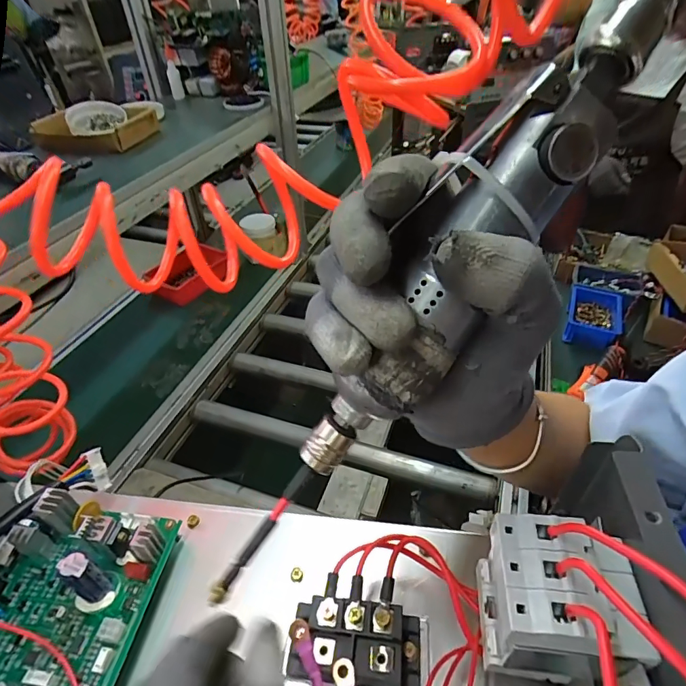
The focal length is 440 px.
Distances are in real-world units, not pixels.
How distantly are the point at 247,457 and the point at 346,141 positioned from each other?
4.934 feet

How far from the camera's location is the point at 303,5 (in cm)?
211.7

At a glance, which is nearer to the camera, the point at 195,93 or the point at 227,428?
the point at 227,428

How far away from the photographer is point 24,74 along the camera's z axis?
5.880ft

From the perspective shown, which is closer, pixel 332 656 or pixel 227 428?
pixel 332 656

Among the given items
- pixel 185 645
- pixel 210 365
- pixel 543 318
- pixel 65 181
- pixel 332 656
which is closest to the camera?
pixel 543 318

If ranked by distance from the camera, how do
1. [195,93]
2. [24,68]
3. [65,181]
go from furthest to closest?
[24,68] → [195,93] → [65,181]

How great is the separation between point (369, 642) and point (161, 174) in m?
0.71

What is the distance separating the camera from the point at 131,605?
284mm

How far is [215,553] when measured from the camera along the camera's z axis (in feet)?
1.09

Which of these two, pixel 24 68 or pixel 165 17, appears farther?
pixel 24 68

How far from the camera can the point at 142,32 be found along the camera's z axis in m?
1.03

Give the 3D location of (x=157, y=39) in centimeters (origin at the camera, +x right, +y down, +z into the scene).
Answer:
(-43.8, -71.8, 103.0)

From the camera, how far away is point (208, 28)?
101.6 centimetres

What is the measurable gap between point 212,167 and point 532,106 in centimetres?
85.4

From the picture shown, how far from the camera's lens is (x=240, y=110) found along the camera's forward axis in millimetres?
959

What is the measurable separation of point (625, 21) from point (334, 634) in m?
0.32

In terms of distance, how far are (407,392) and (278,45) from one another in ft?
3.42

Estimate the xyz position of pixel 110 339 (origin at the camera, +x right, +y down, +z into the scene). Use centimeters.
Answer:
(-48.2, -0.8, 90.2)

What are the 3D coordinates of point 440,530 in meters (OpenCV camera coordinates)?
(0.074, 0.143, 0.330)

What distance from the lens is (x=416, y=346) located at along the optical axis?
165 millimetres

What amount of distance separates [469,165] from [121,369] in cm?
91.0

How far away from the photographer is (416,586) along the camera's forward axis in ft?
1.11
